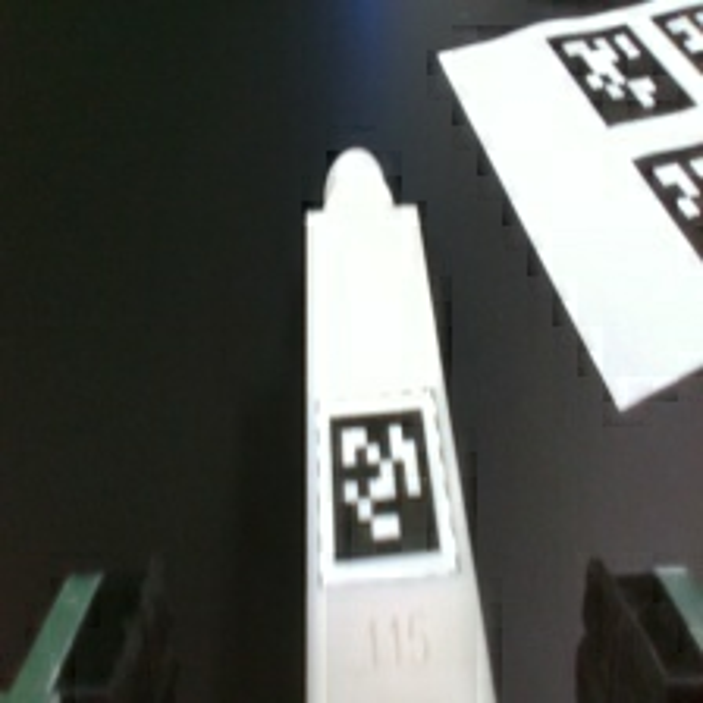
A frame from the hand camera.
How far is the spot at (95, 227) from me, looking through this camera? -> Approximately 18.7 cm
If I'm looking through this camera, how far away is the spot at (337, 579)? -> Approximately 9.0 cm
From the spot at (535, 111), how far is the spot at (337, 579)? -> Approximately 17.4 cm
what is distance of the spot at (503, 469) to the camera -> Approximately 14.0 cm
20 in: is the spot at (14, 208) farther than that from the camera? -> No
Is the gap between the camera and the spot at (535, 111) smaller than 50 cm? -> Yes
